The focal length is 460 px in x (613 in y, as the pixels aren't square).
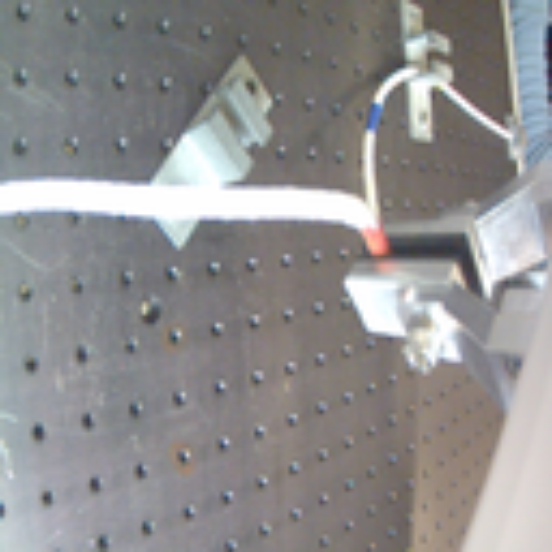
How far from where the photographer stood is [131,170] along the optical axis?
21.8 cm

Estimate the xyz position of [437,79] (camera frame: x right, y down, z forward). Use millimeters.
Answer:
(132, -120, 341)

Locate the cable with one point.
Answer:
(217,209)

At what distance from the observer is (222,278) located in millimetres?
250

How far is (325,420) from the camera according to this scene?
299mm

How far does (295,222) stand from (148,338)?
0.11 metres

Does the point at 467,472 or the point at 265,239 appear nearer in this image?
the point at 265,239

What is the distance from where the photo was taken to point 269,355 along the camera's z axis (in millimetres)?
270

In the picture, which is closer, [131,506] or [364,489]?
[131,506]

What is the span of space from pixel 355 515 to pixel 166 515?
153 mm

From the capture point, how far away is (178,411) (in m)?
0.24

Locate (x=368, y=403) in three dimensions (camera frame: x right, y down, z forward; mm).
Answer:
(69, 67, 324)

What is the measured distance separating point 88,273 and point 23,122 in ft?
0.20

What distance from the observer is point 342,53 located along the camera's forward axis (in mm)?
304

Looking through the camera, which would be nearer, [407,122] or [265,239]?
[265,239]

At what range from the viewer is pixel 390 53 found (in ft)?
1.10

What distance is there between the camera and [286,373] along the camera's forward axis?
0.28 m

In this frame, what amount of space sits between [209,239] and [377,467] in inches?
7.47
